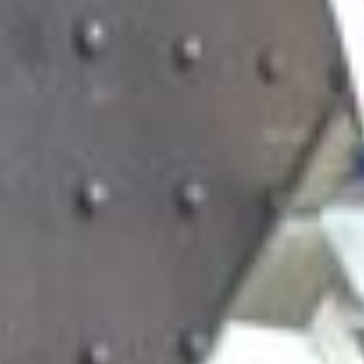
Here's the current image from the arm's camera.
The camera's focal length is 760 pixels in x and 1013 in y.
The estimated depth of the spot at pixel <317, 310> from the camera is 0.149 metres.
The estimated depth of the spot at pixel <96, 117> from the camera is 0.154 metres.
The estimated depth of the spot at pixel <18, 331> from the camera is 0.142 metres.
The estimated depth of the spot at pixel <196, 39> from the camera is 0.169 metres.
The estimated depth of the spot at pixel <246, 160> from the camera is 0.176 metres.
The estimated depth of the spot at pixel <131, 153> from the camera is 0.158 metres.
